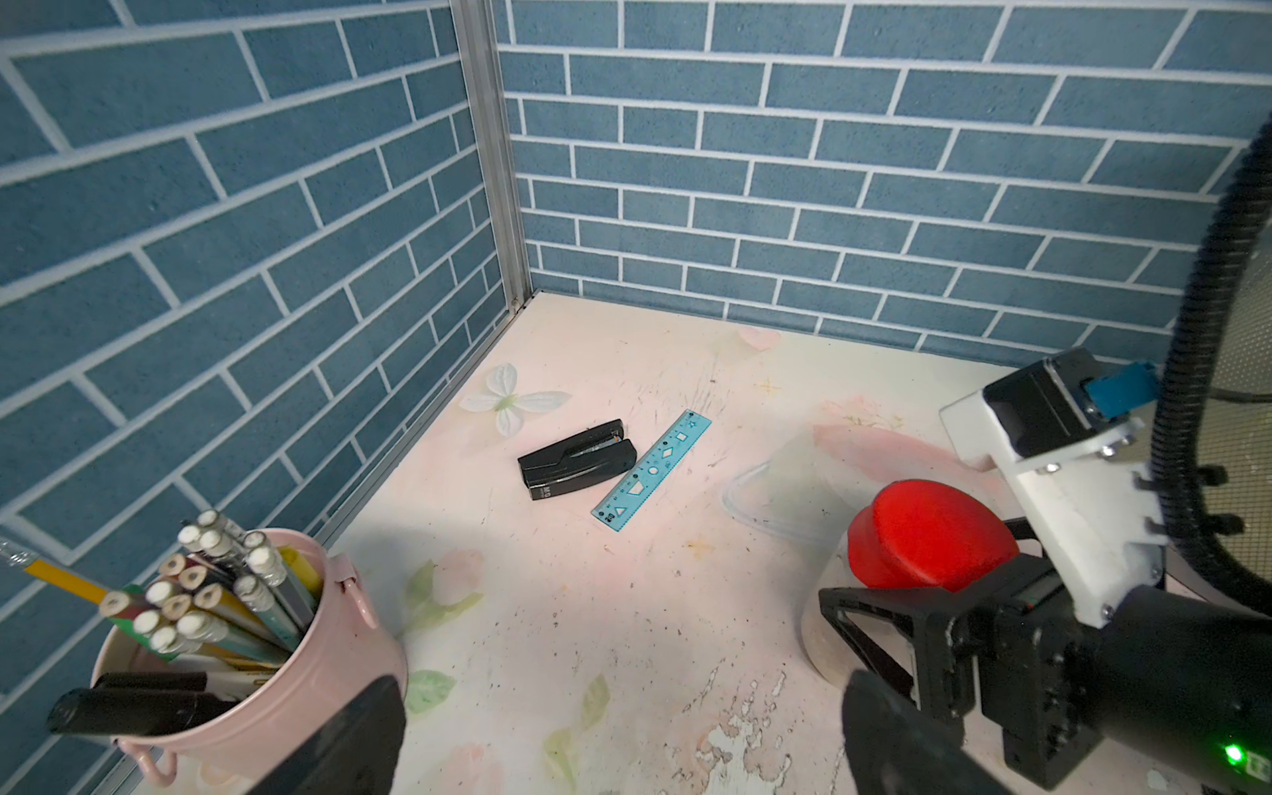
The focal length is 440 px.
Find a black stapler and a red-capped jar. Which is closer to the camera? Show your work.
Black stapler: pixel (574, 461), depth ≈ 39.1 cm
Red-capped jar: pixel (921, 542), depth ≈ 20.9 cm
Compare the depths: 20.9 < 39.1
Closer: red-capped jar
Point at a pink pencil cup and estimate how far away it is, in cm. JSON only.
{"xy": [330, 638], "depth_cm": 22.0}
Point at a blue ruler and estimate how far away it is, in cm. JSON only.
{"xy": [650, 473], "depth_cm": 41.1}
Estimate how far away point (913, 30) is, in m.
0.394
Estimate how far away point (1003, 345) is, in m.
0.552
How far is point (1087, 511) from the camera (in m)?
0.166
